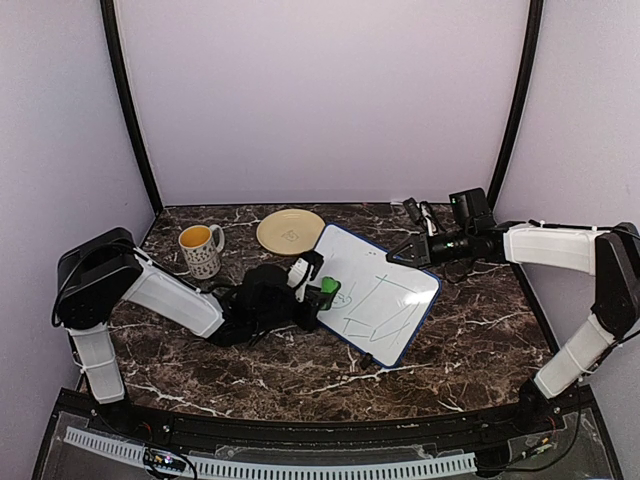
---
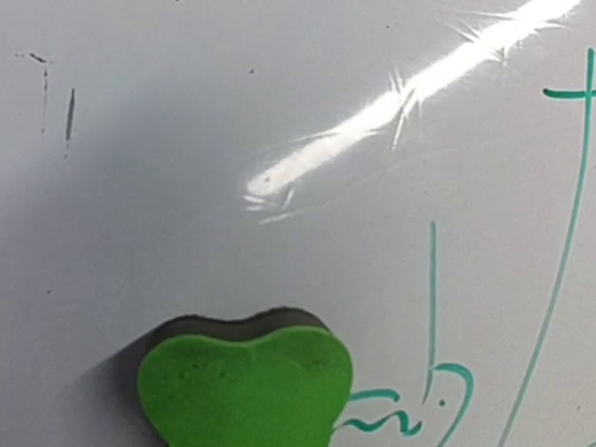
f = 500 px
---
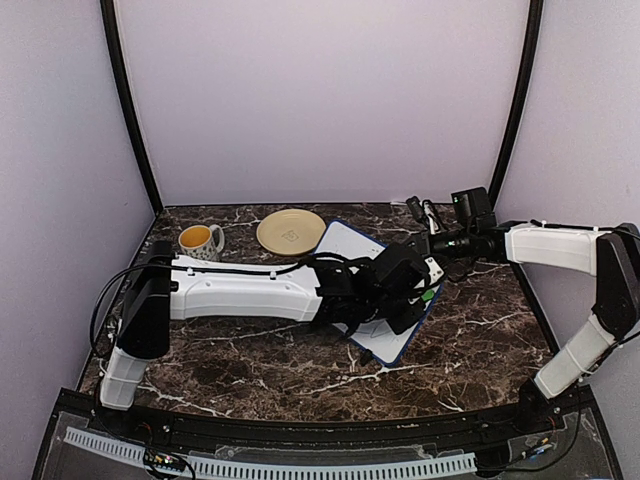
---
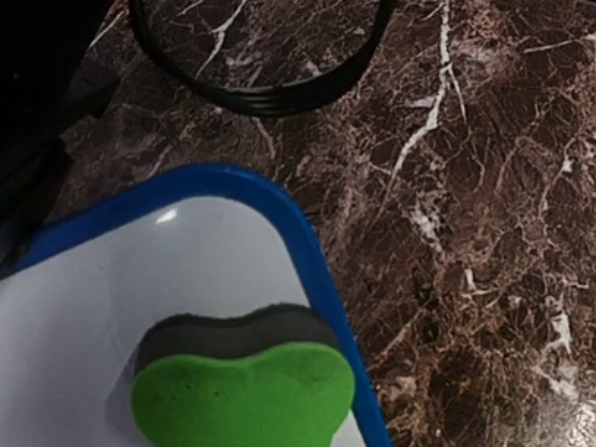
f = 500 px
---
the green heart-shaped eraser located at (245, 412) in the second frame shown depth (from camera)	8.5 centimetres
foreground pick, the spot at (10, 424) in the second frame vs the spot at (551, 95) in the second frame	the spot at (10, 424) in the second frame
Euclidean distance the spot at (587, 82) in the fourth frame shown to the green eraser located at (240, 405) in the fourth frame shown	31.4 centimetres
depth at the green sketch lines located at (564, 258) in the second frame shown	11.8 centimetres
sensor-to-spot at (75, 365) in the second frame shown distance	9.8 centimetres
